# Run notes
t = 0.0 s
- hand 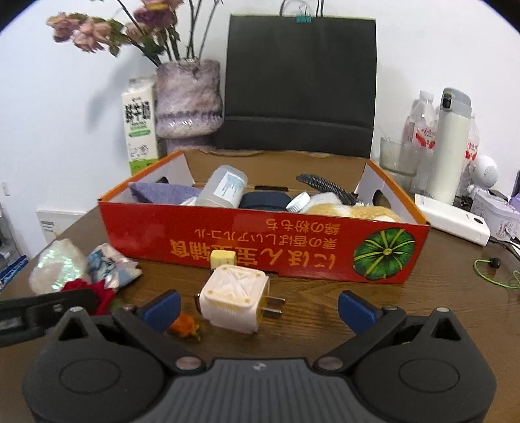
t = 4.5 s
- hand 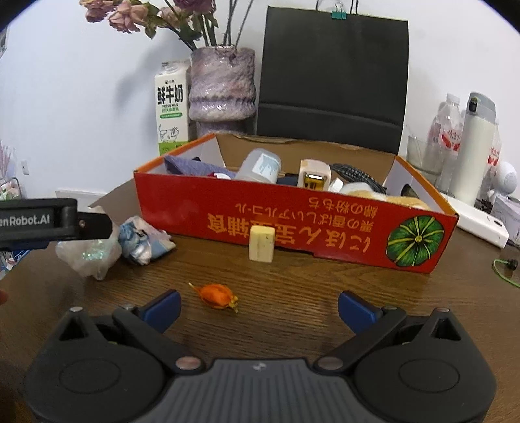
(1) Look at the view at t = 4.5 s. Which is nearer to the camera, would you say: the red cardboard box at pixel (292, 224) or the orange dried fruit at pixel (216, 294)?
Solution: the orange dried fruit
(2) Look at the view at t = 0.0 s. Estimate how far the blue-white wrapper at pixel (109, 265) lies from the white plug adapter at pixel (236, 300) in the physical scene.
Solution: 14.2 cm
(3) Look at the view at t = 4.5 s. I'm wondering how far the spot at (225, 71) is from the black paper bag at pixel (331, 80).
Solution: 18.5 cm
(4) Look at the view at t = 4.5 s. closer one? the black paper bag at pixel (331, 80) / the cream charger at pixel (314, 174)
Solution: the cream charger
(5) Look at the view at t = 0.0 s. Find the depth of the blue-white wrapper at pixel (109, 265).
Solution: 20.7 cm
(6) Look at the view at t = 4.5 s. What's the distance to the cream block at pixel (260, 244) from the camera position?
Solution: 21.4 cm
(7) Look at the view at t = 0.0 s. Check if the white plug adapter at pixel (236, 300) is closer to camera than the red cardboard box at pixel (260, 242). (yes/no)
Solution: yes
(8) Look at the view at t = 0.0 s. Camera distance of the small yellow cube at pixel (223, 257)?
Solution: 20.4 cm
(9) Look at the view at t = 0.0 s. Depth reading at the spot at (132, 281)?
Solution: 21.7 cm
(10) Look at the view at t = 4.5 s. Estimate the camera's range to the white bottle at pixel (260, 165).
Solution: 24.9 cm
